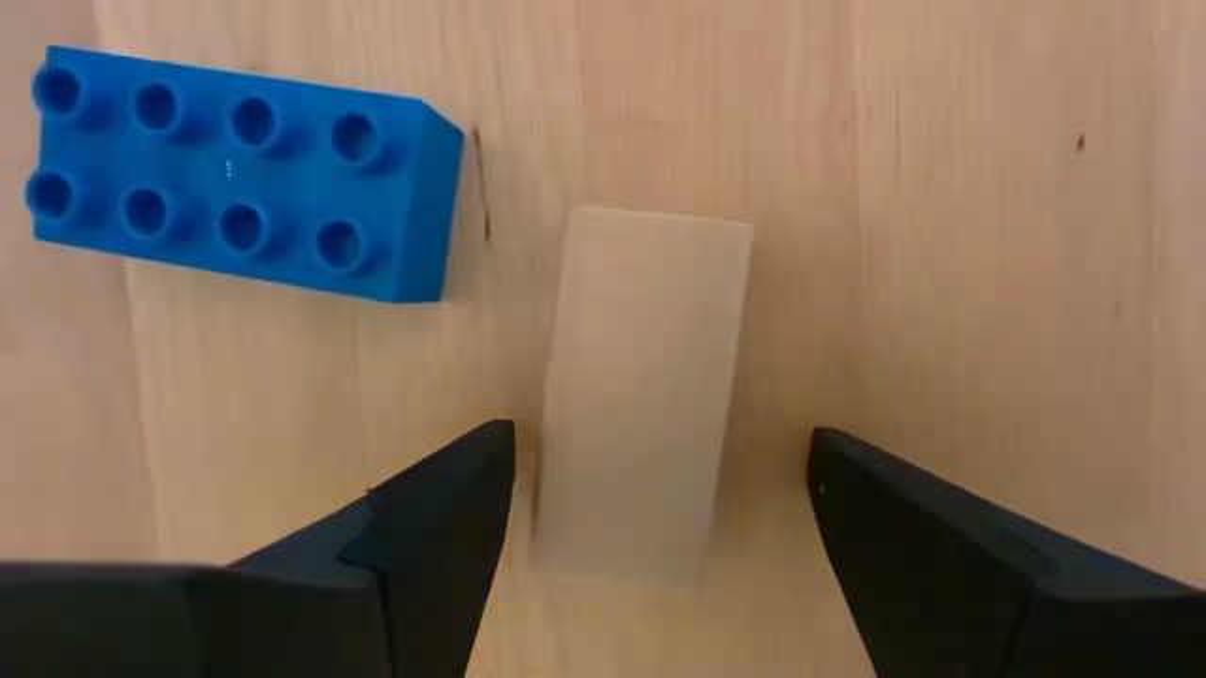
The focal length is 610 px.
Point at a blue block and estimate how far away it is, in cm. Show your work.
Pixel: (238, 170)
Edge pixels: (225, 272), (255, 77)
Size in pixels = sqrt((255 - 225)**2 + (272 - 77)**2) = 197 px
Physical size ~ 3.0 cm
Distance from the camera = focal length * physical size / size in pixels = 610 * 3.0 / 197 = 9.3 cm
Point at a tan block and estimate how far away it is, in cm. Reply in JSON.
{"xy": [641, 385], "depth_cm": 9.7}
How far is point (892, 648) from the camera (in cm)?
8.1
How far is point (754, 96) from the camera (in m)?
0.10
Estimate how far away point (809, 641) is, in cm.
10.6
